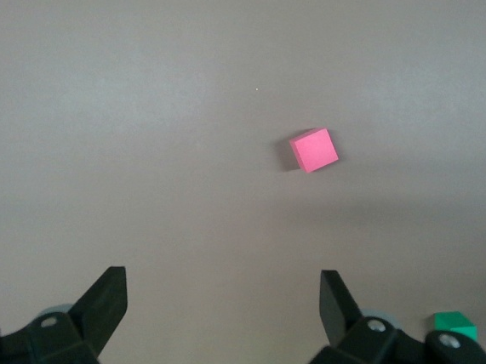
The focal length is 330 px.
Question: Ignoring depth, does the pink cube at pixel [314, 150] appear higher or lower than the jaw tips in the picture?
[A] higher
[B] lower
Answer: A

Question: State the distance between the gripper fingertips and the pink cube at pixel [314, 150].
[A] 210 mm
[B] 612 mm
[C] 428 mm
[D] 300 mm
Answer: C

